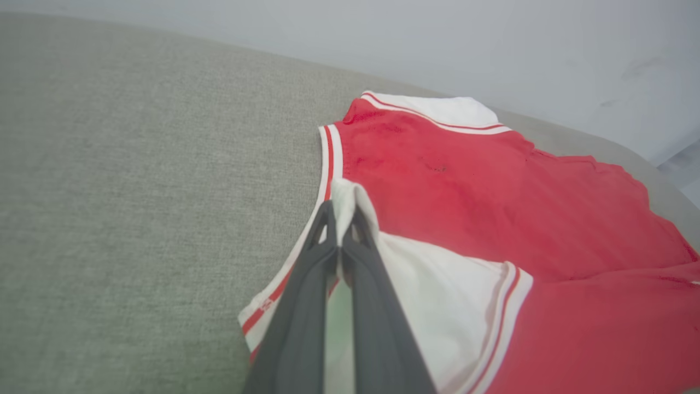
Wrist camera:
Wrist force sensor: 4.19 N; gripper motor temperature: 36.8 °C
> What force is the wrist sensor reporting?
4.19 N
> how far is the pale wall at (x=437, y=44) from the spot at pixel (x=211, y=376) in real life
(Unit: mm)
557 mm
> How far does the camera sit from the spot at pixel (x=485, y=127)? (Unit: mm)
284 mm
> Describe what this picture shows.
A gripper pinches a fold of a red and white garment lying on a grey fabric surface, with a pale wall behind.
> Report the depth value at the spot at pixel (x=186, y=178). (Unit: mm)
161 mm
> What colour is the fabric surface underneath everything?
It is grey.
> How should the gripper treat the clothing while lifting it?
Keep a firm hold on the pinched fold and lift slowly so the cloth doesn't slip or snag.
